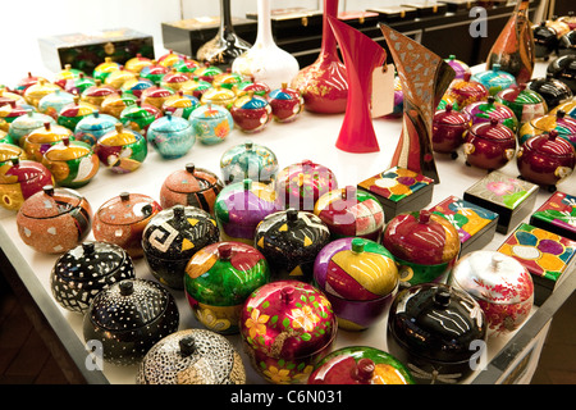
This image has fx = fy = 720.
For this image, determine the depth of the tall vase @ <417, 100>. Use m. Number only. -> 1.31
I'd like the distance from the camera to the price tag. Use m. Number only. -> 1.34
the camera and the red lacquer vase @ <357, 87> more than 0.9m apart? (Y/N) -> Y.
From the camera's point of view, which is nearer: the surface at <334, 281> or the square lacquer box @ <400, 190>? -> surface at <334, 281>
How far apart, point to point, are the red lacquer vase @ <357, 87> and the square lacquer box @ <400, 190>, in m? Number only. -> 0.31
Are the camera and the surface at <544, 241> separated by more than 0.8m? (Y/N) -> Y.
